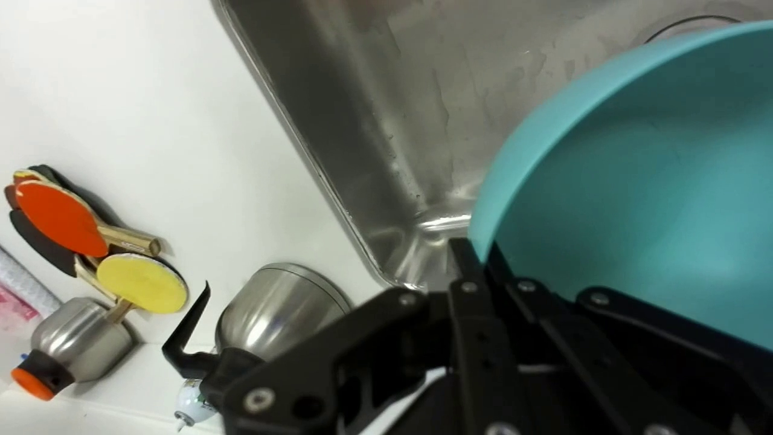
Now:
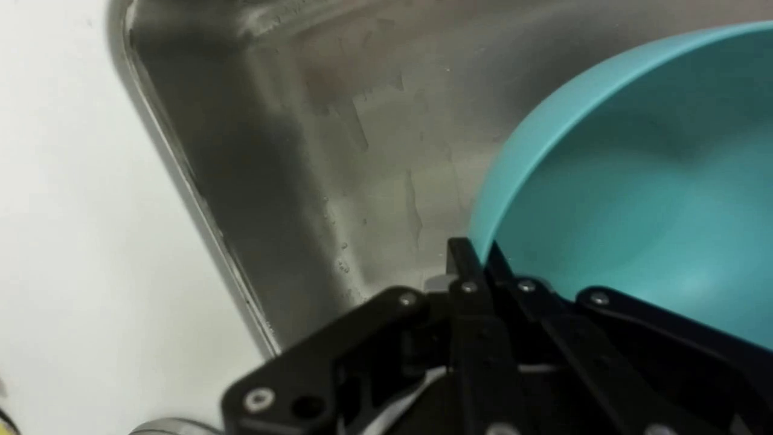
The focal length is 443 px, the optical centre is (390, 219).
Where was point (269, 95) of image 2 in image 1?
[318, 17]
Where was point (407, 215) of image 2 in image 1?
[435, 107]
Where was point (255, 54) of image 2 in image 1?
out of view
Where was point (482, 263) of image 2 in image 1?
on the gripper
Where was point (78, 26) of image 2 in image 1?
out of view
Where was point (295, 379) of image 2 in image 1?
on the gripper
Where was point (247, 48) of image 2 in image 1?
out of view
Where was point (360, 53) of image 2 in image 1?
out of view
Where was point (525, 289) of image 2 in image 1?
on the gripper
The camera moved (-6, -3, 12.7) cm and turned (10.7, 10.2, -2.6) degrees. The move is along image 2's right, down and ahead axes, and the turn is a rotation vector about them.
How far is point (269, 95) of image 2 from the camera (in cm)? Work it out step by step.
Same point in image 1: (318, 17)
Lens distortion: small
Without the rotation = (318, 17) rotated by (-10.7, -10.2, 2.6) degrees = (249, 99)
Shift in x = 249 − 269 = -20 px
Pixels from centre = 249 − 390 = -141 px
Depth = (focal length × move right − pixels from centre × move ahead) ÷ shift = (443 × (-6) − (-141) × 12.7) ÷ (-20) = (-2658 − (-1790.7)) ÷ (-20) = -867.3 ÷ (-20) = 43.4 cm
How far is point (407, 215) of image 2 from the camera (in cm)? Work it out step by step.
Same point in image 1: (435, 107)
Lens distortion: small
Without the rotation = (435, 107) rotated by (-10.7, -10.2, 2.6) degrees = (359, 193)
Shift in x = 359 − 407 = -48 px
Pixels from centre = 359 − 390 = -31 px
Depth = (focal length × move right − pixels from centre × move ahead) ÷ shift = (443 × (-6) − (-31) × 12.7) ÷ (-48) = (-2658 − (-393.7)) ÷ (-48) = -2264.3 ÷ (-48) = 47.2 cm
